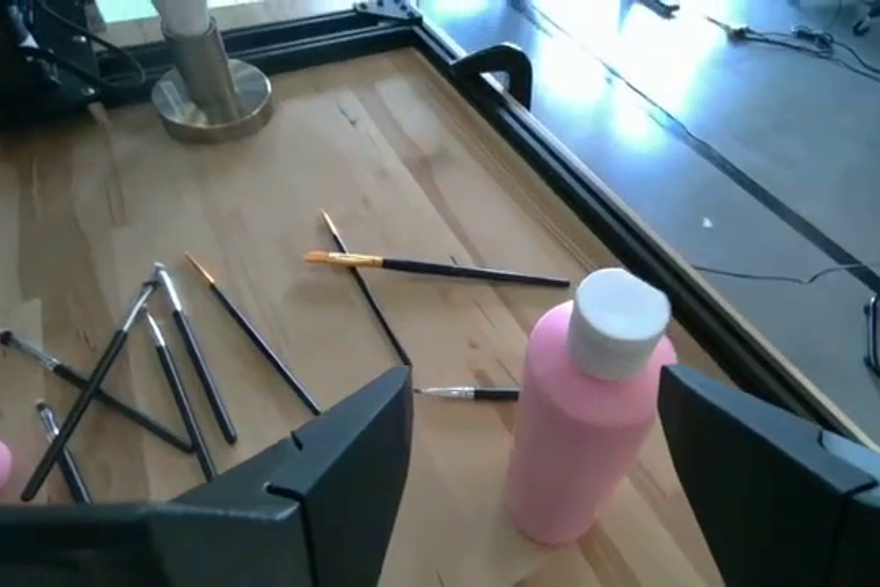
**Gust hitting the tall pink bottle at (600, 353) on its outward-facing side: would it move left or right in the photo?**
left

**If the image is split into two equal columns numbered 0 and 1 from the left, which holds the white cap at (621, 308), column 1 or column 0?**
column 1

